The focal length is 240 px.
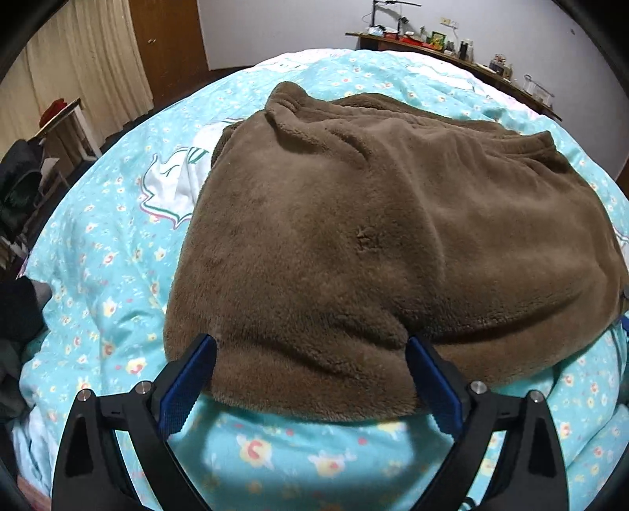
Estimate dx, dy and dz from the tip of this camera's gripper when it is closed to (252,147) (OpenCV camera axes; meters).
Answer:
(-0.040, -0.120, 0.023)

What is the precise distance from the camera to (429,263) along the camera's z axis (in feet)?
0.30

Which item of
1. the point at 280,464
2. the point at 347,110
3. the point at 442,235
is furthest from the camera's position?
the point at 347,110

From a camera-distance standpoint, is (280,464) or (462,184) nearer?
(280,464)

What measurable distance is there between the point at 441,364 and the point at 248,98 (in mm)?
551

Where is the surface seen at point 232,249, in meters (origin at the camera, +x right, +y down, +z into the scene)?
(-0.037, -0.009, 0.113)

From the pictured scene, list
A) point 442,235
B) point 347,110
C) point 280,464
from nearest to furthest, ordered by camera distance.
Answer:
point 280,464 → point 442,235 → point 347,110

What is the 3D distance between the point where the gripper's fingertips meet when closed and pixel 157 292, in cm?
12.9

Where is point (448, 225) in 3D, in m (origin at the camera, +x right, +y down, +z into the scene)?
(0.069, -0.021, 0.105)

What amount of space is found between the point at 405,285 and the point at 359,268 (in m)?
0.02

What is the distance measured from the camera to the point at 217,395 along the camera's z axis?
90 millimetres

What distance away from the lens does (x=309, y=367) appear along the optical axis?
3.57 inches

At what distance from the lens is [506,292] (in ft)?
0.29

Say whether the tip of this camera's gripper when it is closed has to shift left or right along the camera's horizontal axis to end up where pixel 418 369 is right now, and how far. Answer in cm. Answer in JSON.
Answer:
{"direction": "right", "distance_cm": 4.5}

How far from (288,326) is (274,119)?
156mm

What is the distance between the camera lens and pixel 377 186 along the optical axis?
0.10 metres

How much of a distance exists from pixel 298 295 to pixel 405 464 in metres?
0.09

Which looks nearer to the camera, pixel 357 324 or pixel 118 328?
pixel 357 324

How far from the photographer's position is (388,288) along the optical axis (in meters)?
0.09

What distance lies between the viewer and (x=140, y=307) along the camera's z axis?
0.14 m

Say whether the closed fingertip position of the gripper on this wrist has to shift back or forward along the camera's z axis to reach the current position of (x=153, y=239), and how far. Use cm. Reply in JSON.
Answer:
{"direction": "forward", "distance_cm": 7.1}

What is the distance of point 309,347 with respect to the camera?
9.1 centimetres

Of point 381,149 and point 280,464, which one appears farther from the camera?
point 381,149

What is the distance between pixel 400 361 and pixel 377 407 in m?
0.02

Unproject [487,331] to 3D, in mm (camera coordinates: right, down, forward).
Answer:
(85, 31, 90)

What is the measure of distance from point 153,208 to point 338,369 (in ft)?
0.84

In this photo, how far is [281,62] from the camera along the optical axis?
63.3 centimetres
